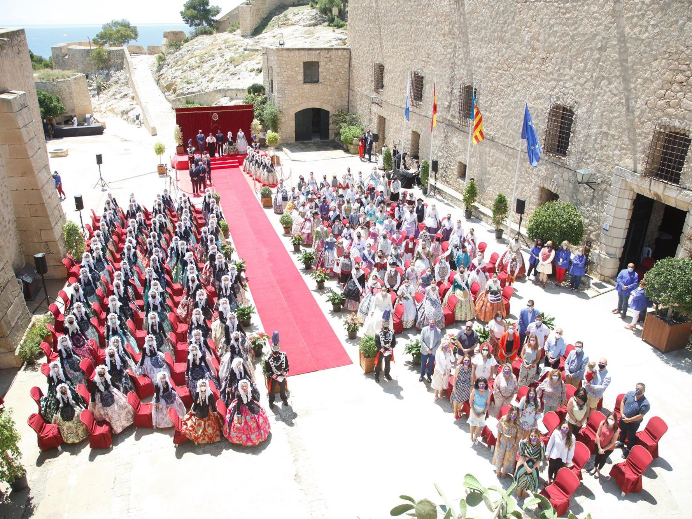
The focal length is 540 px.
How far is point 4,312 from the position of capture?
11510mm

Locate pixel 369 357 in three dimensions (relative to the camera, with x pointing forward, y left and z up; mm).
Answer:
(10947, -477, -2009)

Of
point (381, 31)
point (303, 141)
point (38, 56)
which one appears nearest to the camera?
point (381, 31)

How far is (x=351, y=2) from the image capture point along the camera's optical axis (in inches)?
1145

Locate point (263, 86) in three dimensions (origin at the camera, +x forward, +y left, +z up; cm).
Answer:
(3320, 510, 1074)

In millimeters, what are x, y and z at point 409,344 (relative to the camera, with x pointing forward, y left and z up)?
(11529, -1374, -1822)

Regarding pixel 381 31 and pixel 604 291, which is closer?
pixel 604 291

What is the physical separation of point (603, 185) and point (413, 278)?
19.8 feet

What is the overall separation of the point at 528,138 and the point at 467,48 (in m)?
5.75

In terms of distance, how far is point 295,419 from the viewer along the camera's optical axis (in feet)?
32.4

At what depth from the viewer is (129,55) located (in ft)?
177

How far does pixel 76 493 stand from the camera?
8.30 metres

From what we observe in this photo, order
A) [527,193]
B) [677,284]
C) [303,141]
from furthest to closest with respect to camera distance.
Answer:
[303,141]
[527,193]
[677,284]

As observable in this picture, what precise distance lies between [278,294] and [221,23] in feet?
190

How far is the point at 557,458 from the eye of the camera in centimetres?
793

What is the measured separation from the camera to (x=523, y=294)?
1436cm

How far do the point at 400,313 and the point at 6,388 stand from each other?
847cm

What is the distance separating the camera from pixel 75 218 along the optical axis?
66.6 feet

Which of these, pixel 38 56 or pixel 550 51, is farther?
pixel 38 56

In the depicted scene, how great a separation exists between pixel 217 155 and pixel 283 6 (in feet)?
108

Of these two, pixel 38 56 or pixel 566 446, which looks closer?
pixel 566 446

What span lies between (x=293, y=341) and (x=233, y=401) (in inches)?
127

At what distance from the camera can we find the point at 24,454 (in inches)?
360
